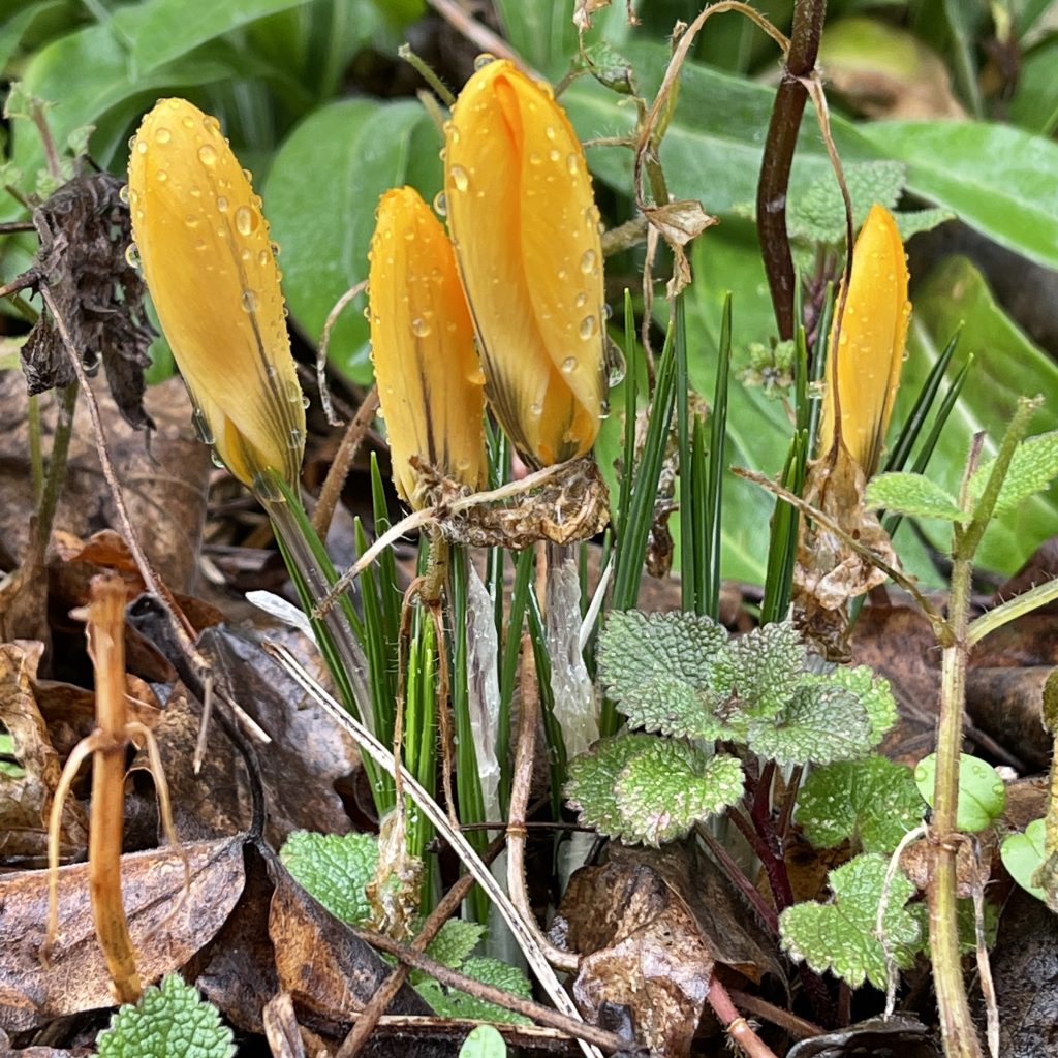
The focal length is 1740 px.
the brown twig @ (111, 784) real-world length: 0.03m
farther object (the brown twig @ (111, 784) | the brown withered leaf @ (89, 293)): The brown withered leaf
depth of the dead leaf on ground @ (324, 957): 0.16m
